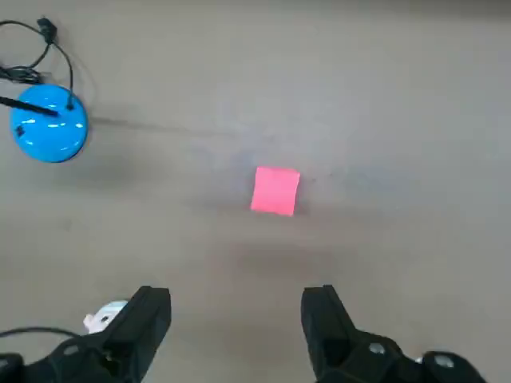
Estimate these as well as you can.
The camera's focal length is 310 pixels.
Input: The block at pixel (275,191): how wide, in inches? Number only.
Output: 2.4
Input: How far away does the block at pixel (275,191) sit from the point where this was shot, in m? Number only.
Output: 0.424
